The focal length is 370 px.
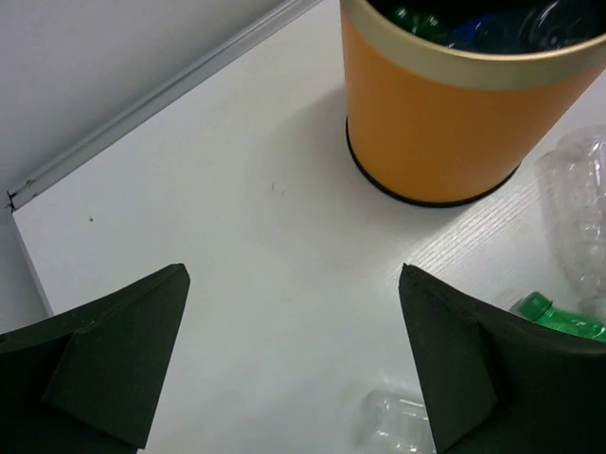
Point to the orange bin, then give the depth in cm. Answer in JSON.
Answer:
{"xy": [436, 123], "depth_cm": 29.4}

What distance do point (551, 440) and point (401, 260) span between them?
1.307 feet

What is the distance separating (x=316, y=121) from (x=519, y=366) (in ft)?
1.605

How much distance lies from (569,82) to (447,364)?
0.236 m

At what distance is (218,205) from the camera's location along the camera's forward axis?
51.1 centimetres

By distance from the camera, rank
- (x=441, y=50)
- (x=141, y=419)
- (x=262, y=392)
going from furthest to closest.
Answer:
(x=262, y=392) > (x=441, y=50) > (x=141, y=419)

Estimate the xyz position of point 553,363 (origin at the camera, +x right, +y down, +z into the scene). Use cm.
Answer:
(3.8, 2.1, 5.6)

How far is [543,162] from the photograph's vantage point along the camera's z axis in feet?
1.498

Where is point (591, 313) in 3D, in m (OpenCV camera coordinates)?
(0.313, 0.095, 0.404)

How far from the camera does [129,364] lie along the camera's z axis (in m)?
0.104

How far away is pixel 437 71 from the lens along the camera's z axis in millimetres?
239

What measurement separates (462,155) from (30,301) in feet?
2.157

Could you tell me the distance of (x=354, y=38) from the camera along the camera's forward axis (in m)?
0.281

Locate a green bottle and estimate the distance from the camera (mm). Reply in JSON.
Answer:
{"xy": [559, 316], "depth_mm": 381}

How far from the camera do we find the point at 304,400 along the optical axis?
42.8cm

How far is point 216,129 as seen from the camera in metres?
0.545

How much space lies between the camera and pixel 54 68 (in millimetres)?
505

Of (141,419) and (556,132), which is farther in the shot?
(556,132)
